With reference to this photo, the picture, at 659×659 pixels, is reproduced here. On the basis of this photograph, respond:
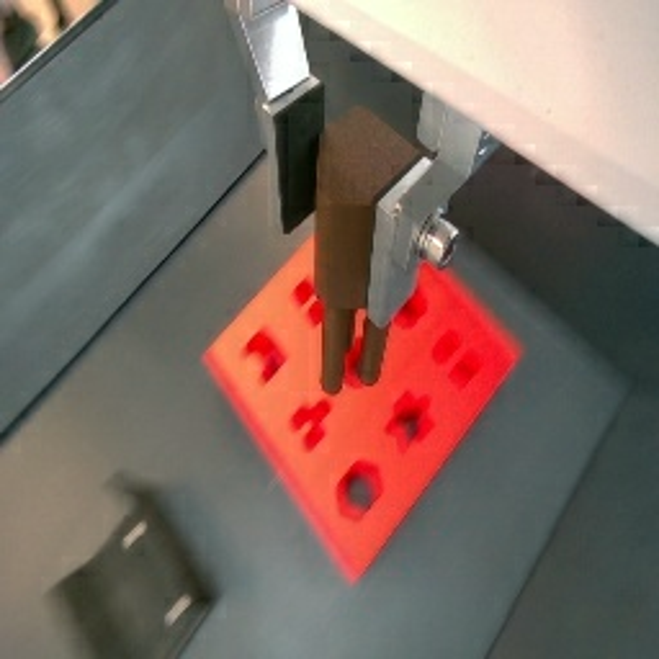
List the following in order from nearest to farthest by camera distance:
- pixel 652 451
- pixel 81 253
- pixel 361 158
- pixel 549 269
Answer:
pixel 361 158 → pixel 652 451 → pixel 549 269 → pixel 81 253

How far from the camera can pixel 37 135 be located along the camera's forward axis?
0.453 metres

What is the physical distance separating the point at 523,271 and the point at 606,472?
0.175m

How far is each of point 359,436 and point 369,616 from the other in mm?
131

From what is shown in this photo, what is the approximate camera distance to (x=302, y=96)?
12.7cm

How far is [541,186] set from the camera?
39.8cm

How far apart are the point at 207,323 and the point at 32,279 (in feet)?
0.667

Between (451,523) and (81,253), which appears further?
(81,253)

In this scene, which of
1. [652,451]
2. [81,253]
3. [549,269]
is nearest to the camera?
[652,451]

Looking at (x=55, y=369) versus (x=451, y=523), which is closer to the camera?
(x=451, y=523)

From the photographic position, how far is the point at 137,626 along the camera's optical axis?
395 mm

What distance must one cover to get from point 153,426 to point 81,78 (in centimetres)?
31.6

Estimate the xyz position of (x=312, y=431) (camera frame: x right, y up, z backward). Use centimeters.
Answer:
(-0.9, -7.6, -39.9)

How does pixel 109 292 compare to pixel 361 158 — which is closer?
pixel 361 158

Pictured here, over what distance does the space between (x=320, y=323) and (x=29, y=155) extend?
36.1 centimetres

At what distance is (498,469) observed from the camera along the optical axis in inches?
16.34

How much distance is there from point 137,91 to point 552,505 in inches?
23.08

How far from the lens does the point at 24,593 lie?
421 millimetres

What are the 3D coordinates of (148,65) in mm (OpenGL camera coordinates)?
(-215, 246, -493)

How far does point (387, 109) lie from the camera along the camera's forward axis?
0.488 m

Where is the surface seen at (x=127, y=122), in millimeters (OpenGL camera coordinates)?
(-239, 191, -490)

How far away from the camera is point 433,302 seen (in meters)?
0.424

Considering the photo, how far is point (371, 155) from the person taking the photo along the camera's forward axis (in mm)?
130
